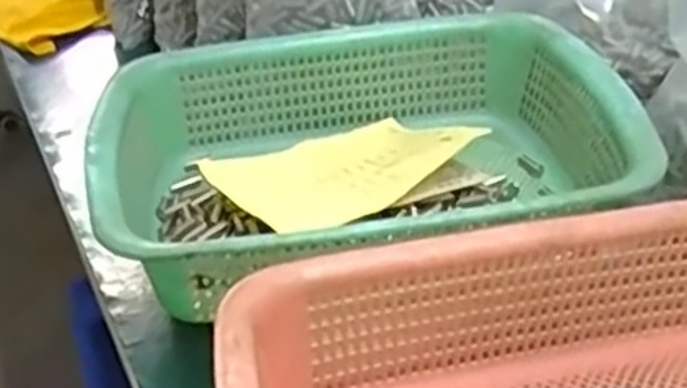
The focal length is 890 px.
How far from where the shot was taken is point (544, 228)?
1.371 ft

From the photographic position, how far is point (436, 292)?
0.414 m

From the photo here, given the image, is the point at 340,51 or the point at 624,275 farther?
the point at 340,51

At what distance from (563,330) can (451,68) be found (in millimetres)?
231

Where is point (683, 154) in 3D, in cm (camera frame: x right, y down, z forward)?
(18.5, -2.1, 49.2)

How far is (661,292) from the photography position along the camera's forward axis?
1.470 feet

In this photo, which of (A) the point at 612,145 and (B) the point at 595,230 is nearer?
(B) the point at 595,230

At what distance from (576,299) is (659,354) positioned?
0.164ft

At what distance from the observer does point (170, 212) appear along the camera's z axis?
1.766ft

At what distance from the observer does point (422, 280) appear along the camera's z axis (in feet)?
1.349

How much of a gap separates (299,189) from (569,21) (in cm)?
21.1

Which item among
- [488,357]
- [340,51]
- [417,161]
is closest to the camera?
[488,357]

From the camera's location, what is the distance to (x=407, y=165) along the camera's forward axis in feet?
1.776

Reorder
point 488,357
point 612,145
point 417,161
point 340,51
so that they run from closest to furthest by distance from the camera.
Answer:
1. point 488,357
2. point 612,145
3. point 417,161
4. point 340,51

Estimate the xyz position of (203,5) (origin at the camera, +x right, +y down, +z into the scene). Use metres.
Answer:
(-0.114, -0.153, 0.722)

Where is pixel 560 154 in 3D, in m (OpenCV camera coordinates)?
(0.134, -0.024, 0.557)

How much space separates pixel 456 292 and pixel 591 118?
164 mm

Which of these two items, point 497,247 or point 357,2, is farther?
point 357,2

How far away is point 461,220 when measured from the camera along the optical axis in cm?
42.4

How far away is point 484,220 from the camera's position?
1.390ft

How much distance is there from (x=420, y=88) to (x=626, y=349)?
0.246 m

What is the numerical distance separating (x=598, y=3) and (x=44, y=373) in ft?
4.348

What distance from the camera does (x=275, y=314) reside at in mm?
386
